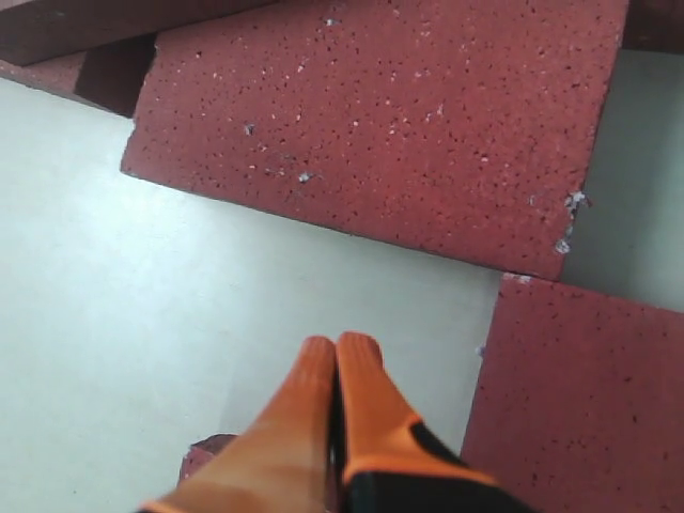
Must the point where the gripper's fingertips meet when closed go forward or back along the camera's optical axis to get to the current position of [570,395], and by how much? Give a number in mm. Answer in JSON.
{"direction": "forward", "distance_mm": 83}

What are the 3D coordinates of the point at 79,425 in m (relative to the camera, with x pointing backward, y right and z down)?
(-0.348, -0.171, 0.125)

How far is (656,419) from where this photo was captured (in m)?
0.192

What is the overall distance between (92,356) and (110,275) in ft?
0.179

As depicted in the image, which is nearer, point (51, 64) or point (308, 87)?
point (308, 87)

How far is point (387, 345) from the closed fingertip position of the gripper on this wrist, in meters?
0.162

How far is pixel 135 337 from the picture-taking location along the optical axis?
0.340m

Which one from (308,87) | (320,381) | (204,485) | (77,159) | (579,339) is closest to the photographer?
(204,485)

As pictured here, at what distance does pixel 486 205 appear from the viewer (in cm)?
22.2

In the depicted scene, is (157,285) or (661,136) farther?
(157,285)

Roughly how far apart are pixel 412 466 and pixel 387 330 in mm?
211

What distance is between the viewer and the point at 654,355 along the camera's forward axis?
0.195m

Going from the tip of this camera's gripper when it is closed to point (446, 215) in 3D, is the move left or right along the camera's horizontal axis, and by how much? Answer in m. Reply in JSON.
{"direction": "right", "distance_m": 0.046}

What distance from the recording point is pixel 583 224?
25.0 centimetres

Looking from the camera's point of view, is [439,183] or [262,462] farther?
[439,183]

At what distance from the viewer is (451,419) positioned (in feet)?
0.859

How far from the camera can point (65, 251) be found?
37.1cm

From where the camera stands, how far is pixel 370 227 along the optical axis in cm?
23.9

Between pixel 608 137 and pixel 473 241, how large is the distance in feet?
0.297

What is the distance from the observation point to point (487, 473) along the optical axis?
0.209 metres

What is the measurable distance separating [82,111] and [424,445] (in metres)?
0.383

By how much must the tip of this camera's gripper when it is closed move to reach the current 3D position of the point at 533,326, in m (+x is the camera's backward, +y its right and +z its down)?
(-0.090, 0.077, 0.005)

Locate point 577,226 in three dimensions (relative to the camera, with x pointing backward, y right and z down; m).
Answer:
(-0.251, 0.112, -0.004)

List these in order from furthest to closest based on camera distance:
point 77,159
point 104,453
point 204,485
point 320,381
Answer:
point 77,159
point 104,453
point 320,381
point 204,485

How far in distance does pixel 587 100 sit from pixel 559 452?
138 mm

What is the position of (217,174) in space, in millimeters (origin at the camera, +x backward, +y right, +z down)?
(-272, -63, -31)

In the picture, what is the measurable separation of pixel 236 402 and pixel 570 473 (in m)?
0.182
